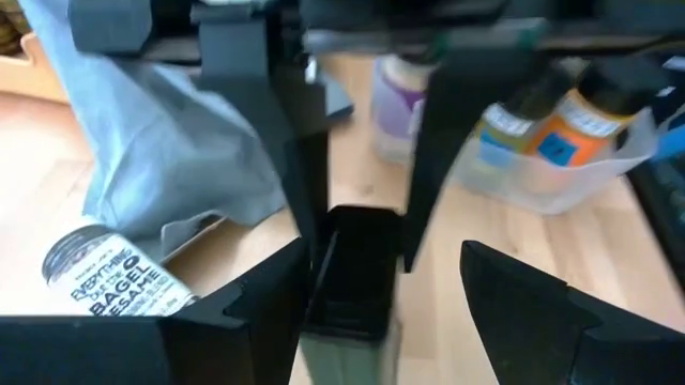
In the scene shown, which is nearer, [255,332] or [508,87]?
[255,332]

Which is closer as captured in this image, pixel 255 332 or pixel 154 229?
pixel 255 332

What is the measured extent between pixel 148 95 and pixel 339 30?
6.93 inches

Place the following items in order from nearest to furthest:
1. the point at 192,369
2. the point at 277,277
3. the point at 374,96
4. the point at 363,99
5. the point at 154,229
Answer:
the point at 192,369 → the point at 277,277 → the point at 154,229 → the point at 374,96 → the point at 363,99

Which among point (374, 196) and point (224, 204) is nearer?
point (224, 204)

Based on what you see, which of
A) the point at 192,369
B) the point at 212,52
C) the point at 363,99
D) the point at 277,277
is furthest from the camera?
the point at 363,99

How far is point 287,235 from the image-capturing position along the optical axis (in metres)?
0.259

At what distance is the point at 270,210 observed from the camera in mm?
267

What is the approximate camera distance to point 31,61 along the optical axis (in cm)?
26.5

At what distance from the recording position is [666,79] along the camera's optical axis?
207mm

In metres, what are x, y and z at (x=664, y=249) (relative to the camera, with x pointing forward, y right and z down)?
(0.276, 0.256, 0.043)

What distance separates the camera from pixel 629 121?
222mm

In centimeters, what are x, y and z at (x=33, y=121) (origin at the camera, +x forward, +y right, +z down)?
(30.6, -27.8, -6.7)

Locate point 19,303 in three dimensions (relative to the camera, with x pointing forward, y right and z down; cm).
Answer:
(21.8, -20.7, 6.8)

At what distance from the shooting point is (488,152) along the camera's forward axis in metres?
0.251

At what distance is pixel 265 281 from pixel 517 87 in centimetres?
7.8

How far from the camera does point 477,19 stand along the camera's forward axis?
0.319 ft

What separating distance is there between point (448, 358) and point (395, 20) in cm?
20.0

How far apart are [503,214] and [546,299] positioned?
23.6cm

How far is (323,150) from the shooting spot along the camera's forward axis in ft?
0.470

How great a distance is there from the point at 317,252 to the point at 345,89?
26.6cm

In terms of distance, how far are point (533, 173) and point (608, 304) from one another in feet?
0.689

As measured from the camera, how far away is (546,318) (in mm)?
64
